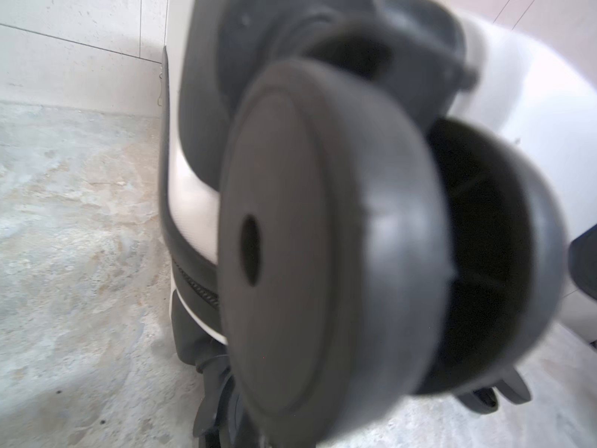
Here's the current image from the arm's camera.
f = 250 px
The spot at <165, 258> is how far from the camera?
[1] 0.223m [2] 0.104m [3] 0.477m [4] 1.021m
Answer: 1
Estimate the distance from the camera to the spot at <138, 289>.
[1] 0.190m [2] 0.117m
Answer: 1
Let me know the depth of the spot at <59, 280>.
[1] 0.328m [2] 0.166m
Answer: 2
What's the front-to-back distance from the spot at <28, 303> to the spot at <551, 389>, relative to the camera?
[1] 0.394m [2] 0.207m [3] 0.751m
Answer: 2
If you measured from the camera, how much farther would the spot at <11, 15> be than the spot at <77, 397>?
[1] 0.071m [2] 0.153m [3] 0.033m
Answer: 2
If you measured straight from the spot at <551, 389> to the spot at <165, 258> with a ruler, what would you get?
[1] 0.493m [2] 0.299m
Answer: 1
